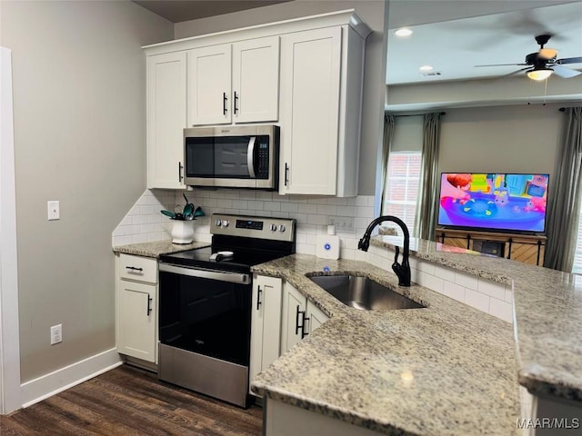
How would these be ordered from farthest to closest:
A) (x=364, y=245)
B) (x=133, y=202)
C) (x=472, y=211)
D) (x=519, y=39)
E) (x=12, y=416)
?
(x=472, y=211), (x=519, y=39), (x=133, y=202), (x=12, y=416), (x=364, y=245)

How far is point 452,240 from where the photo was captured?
6113 mm

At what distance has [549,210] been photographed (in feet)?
19.0

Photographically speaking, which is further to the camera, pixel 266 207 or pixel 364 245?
pixel 266 207

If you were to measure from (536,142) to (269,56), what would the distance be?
5.23 m

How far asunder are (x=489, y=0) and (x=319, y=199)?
192 cm

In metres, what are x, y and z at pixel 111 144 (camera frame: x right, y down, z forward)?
(-1.33, -0.54, 2.80)

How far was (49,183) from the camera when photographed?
7.91 ft

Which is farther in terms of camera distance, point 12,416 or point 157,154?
point 157,154

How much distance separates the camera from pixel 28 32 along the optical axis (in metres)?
2.25

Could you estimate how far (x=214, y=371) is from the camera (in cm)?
246

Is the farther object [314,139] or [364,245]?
[314,139]

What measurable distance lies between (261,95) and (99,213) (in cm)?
144

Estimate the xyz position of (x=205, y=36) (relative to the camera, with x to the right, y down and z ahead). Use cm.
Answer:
(-62, -130, 273)

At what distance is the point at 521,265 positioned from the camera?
1660mm

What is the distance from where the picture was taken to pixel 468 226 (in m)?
5.98

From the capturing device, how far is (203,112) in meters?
2.81

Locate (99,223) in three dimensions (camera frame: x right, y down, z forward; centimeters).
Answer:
(-139, 4, 275)

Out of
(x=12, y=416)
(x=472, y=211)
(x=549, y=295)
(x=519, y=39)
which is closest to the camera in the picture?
(x=549, y=295)

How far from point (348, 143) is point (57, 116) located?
6.18 ft

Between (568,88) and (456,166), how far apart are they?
6.00ft

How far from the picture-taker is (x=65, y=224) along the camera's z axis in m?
2.53

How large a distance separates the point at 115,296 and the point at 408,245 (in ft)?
7.22
